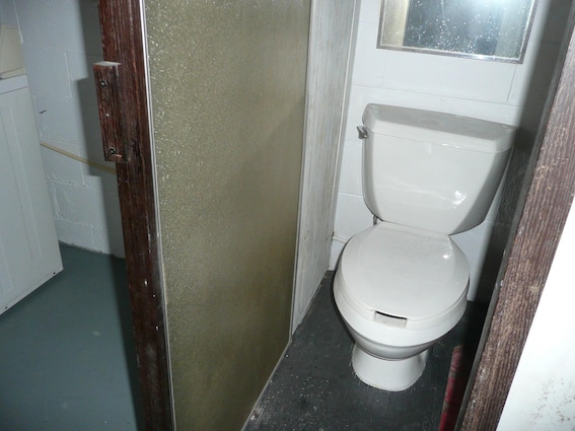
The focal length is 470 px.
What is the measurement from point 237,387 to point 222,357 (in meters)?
0.21

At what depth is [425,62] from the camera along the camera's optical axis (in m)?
1.66

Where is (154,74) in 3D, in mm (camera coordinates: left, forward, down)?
(185, 657, -197)

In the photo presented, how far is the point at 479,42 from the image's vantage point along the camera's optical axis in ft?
5.15

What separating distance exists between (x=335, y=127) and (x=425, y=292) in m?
0.69

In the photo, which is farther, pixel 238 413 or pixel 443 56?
pixel 443 56

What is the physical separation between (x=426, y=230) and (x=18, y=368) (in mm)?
1481

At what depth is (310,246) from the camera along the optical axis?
1753 millimetres

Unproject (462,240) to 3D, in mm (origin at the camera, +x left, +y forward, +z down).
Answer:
(-715, 1884, 103)

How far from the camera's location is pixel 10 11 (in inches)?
72.2

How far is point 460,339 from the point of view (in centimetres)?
183

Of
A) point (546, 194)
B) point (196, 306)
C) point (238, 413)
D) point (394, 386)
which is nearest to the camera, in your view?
point (546, 194)

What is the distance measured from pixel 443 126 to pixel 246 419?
1.13 meters

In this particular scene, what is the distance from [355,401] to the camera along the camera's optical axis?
1552mm

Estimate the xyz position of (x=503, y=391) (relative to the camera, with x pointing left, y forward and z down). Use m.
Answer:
(-0.31, 0.67, 0.26)

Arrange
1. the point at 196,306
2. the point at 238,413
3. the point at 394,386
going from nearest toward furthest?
the point at 196,306 → the point at 238,413 → the point at 394,386

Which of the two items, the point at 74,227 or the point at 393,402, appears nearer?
the point at 393,402

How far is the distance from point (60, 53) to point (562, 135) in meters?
1.89

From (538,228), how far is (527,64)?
4.06ft

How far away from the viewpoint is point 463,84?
1642mm

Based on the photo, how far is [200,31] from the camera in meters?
0.74

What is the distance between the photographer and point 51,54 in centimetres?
187
